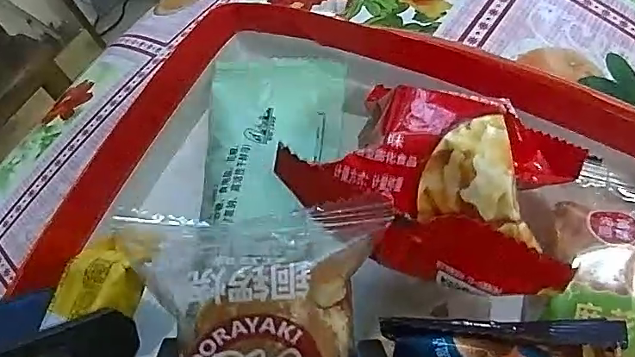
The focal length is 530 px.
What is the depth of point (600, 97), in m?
0.13
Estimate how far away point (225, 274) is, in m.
0.11
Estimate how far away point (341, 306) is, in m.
0.11
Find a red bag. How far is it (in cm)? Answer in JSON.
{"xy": [450, 159], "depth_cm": 11.3}
